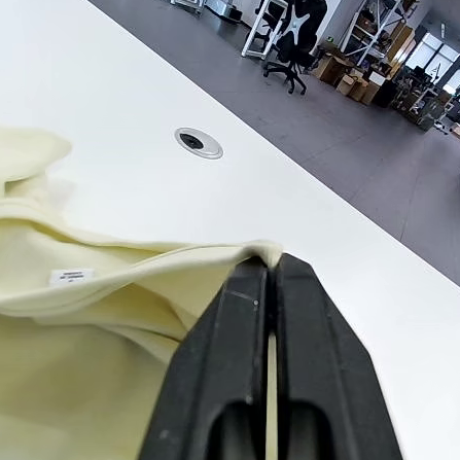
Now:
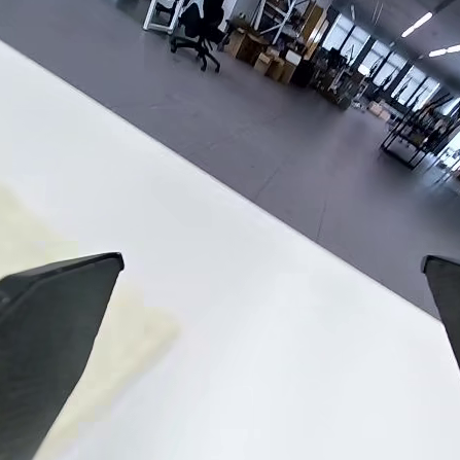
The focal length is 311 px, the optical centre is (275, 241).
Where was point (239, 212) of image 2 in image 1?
[388, 246]
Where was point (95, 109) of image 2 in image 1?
[279, 156]
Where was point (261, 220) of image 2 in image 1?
[405, 255]
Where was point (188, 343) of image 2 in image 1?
[387, 352]
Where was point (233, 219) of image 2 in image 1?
[386, 253]
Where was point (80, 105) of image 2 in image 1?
[270, 153]
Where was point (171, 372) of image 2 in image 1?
[384, 371]
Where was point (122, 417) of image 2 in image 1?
hidden
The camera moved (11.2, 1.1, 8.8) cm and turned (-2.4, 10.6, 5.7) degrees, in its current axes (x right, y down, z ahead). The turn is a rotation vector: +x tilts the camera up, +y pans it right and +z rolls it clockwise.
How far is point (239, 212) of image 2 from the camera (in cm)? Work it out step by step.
Match in image 1: (388, 246)
Lens distortion: small
Corrected for the turn = (388, 246) rotated by (2.4, -10.6, -5.7) degrees = (326, 225)
Parallax in x = 326 - 239 = 87 px
Pixels from centre = 326 - 275 = 51 px
Depth = (focal length · move right - pixels from centre · move ahead) / parallax = (311 · 11.2 - 51 · 8.8) / 87 = (3483.2 - 448.8) / 87 = 3034.4 / 87 = 34.9 cm
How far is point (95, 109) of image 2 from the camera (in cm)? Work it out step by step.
Match in image 1: (279, 156)
Lens distortion: small
Corrected for the turn = (279, 156) rotated by (2.4, -10.6, -5.7) degrees = (211, 143)
Parallax in x = 211 - 95 = 116 px
Pixels from centre = 211 - 275 = -64 px
Depth = (focal length · move right - pixels from centre · move ahead) / parallax = (311 · 11.2 - (-64) · 8.8) / 116 = (3483.2 - (-563.2)) / 116 = 4046.4 / 116 = 34.9 cm
